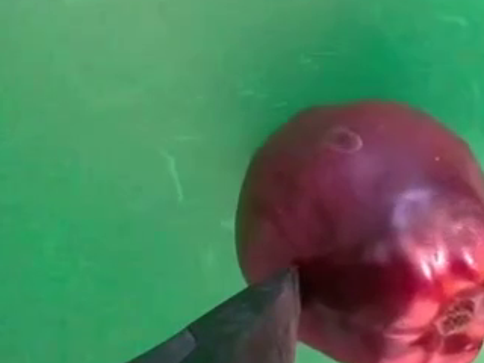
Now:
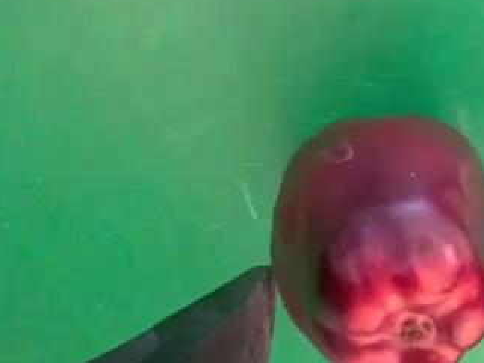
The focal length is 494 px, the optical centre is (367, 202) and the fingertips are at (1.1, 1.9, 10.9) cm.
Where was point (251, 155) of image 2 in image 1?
[181, 127]
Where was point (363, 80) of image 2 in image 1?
[301, 59]
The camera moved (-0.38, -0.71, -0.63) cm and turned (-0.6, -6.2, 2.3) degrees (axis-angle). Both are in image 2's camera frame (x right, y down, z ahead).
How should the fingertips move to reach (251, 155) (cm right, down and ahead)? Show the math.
Match in image 1: (181, 127)
Lens distortion: small
Without the rotation = (181, 127) rotated by (0.6, 6.2, -2.3) degrees = (237, 131)
Parallax in y = 131 - 155 = -24 px
Pixels from centre = 131 - 202 = -71 px
Depth = (focal length × move down - pixels from centre × move ahead) / parallax = (494 × (-0.71) - (-71) × (-0.63)) / (-24) = (-350.74 - 44.73) / (-24) = -395.47 / (-24) = 16.5 cm
Right of the camera = (x - centre x) × depth / focal length = (251 - 367) × 16.5 / 494 = -3.9 cm
Down from the camera = (y - centre y) × depth / focal length = (155 - 202) × 16.5 / 494 = -1.6 cm
Offset = (right, down, depth) - fingertips = (-3.9, -1.6, 16.5) - (1.1, 1.9, 10.9) = (-5.0, -3.5, 5.6) cm
Between the fingers? no
